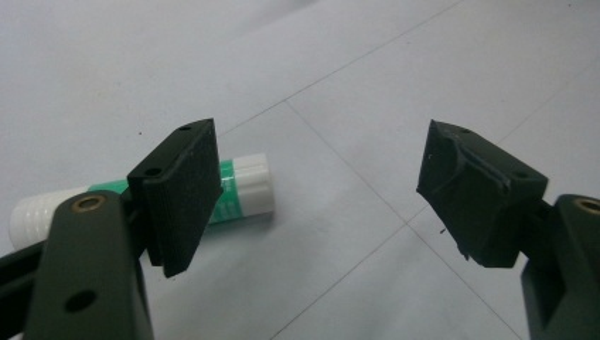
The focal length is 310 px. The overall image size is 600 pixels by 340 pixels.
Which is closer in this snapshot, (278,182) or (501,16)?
(278,182)

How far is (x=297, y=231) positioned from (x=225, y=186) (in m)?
0.038

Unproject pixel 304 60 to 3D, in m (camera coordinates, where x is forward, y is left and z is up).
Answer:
(0.191, -0.003, 0.068)

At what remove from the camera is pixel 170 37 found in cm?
20.1

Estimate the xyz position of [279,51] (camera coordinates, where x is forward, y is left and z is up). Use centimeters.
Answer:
(19.4, 1.3, 7.5)

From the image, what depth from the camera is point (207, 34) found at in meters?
0.203

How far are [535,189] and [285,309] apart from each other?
0.091m

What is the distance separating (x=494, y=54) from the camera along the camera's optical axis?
0.637ft

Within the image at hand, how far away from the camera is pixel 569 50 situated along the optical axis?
19.7cm

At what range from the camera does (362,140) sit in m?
0.160

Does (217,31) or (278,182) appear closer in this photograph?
(278,182)

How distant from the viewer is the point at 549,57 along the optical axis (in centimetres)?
19.3

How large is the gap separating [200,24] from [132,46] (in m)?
0.046

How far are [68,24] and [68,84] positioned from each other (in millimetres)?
61

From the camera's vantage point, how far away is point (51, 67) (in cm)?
18.5

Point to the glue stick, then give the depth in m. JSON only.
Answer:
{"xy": [244, 186], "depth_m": 0.120}

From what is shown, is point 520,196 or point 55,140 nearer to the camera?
point 520,196

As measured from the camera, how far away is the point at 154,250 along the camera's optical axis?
3.11 inches
